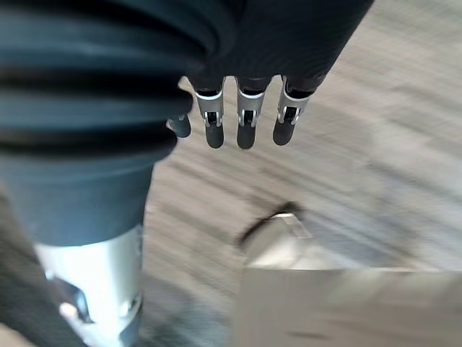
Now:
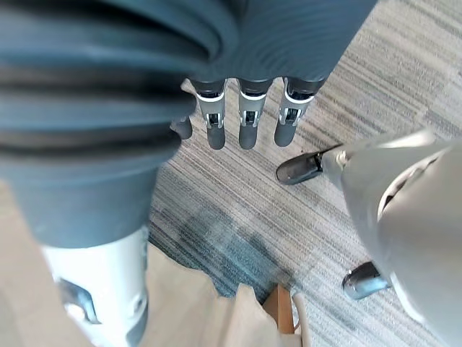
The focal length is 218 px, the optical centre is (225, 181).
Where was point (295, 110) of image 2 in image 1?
on the gripper
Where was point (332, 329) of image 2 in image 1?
out of view
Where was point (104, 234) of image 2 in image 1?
on the gripper
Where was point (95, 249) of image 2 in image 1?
on the gripper
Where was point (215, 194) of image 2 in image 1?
[159, 281]
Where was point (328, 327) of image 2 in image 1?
out of view
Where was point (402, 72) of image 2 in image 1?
[316, 130]
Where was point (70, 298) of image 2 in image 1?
on the gripper
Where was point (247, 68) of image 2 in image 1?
on the gripper
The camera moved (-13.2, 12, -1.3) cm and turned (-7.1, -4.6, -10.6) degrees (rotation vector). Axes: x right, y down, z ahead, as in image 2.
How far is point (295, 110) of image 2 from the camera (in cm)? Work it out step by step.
In image 1: it moves with the camera, so can't triangulate
Estimated depth ≈ 15.2 cm
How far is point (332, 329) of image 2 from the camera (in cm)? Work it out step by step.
In image 1: out of view, so can't triangulate
Estimated depth ≈ 58.0 cm
